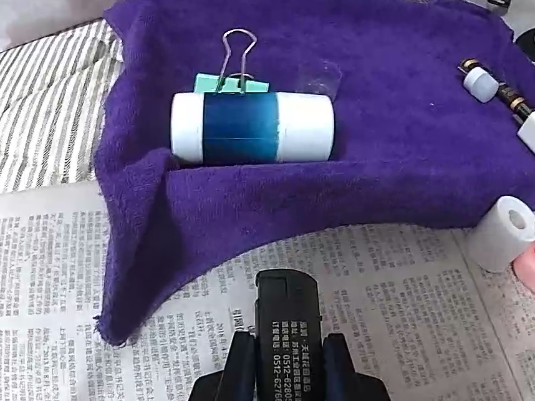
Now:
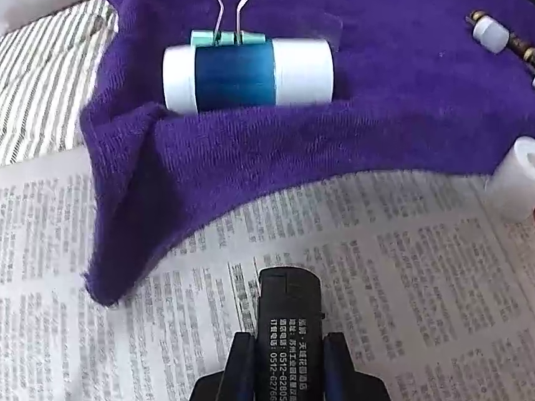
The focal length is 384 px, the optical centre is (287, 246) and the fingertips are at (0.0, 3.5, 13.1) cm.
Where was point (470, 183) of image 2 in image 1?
[454, 236]
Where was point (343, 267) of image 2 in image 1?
[334, 315]
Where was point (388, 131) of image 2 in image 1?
[381, 190]
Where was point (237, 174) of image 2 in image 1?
[239, 224]
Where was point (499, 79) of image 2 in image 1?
[486, 132]
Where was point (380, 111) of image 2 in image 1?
[377, 173]
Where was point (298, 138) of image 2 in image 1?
[297, 193]
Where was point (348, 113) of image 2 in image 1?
[347, 174]
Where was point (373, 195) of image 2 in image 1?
[363, 247]
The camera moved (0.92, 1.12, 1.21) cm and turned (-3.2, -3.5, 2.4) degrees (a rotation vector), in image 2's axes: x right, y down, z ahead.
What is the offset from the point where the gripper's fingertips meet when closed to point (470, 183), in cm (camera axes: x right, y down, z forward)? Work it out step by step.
Match in image 1: (454, 236)
Lens distortion: too large to triangulate
Depth ≈ 17.6 cm
Right of the camera ≈ 9.3 cm
Down from the camera ≈ -3.2 cm
From the fingertips = (right, down, depth) - fingertips = (9.3, -3.2, 17.6) - (0.0, 3.5, 13.1) = (9.3, -6.7, 4.5) cm
Between the fingers? no
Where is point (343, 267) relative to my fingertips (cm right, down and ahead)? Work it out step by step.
Match in image 1: (334, 315)
Lens distortion: small
Corrected for the turn = (334, 315) rotated by (3.2, 3.5, -2.4) degrees = (360, 291)
Shift in y = 291 - 267 = 24 px
Pixels from centre = 291 - 246 = 45 px
Depth = (focal length * move down - pixels from centre * move ahead) / shift = (384 * 1.12 - 45 * 1.21) / 24 = (430.08 - 54.45) / 24 = 375.63 / 24 = 15.7 cm
Right of the camera = (x - centre x) * depth / focal length = (343 - 287) * 15.7 / 384 = 2.3 cm
Down from the camera = (y - centre y) * depth / focal length = (267 - 246) * 15.7 / 384 = 0.9 cm
From the fingertips = (right, down, depth) - fingertips = (2.3, 0.9, 15.7) - (0.0, 3.5, 13.1) = (2.3, -2.6, 2.6) cm
Between the fingers? no
